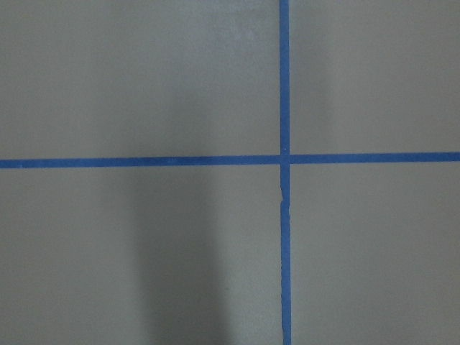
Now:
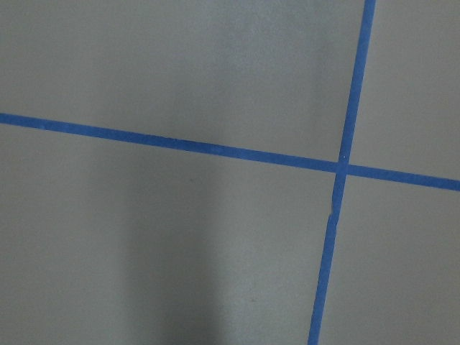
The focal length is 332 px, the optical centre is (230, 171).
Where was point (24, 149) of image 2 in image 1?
out of view
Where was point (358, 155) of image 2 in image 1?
[295, 146]
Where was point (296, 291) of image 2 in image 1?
[264, 274]
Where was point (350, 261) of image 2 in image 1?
[306, 239]
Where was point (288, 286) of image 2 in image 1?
[256, 270]
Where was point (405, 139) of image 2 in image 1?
[335, 126]
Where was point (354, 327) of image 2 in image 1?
[321, 299]
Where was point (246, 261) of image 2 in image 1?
[215, 254]
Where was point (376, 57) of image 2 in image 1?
[297, 60]
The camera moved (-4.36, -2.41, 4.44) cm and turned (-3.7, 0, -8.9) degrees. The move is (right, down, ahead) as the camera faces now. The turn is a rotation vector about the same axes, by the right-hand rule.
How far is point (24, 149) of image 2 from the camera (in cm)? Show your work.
Same point in image 1: out of view, so can't triangulate
Depth ≈ 31.9 cm
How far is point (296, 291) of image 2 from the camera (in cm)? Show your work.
Same point in image 1: (264, 274)
Lens distortion: small
With the camera's turn undone = (264, 274) rotated by (3.7, 0, 8.9) degrees = (249, 255)
Parallax in x = 249 - 296 = -47 px
Pixels from centre = 249 - 230 = 19 px
Depth = (focal length × move right - pixels from centre × move ahead) / parallax = (332 × (-4.36) - 19 × 4.44) / (-47) = (-1447.52 - 84.36) / (-47) = -1531.88 / (-47) = 32.6 cm
